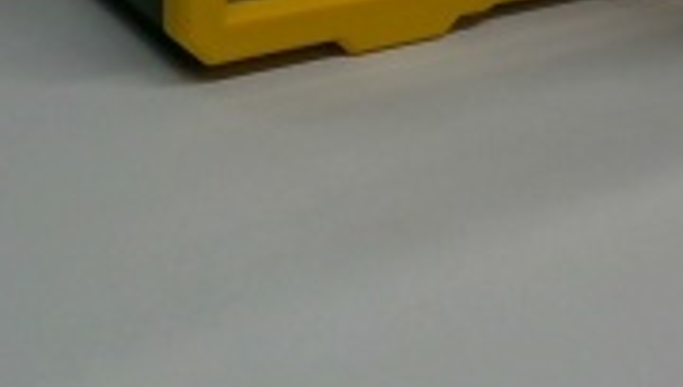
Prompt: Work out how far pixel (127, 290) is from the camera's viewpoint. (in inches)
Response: 8 in

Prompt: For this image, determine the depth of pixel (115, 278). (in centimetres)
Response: 22 cm

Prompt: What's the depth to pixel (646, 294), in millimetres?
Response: 237 mm

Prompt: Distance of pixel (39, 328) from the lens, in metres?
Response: 0.20 m

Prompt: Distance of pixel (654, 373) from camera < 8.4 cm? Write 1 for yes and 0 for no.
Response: 0

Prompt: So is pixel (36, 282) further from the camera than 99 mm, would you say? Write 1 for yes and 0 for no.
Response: 1

